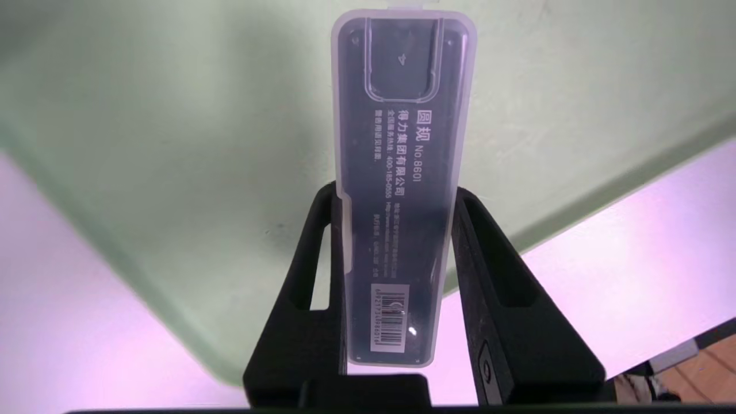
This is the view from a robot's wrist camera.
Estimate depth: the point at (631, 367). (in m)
0.271 metres
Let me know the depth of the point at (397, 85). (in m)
0.118 metres
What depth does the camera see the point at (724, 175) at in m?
0.232 metres
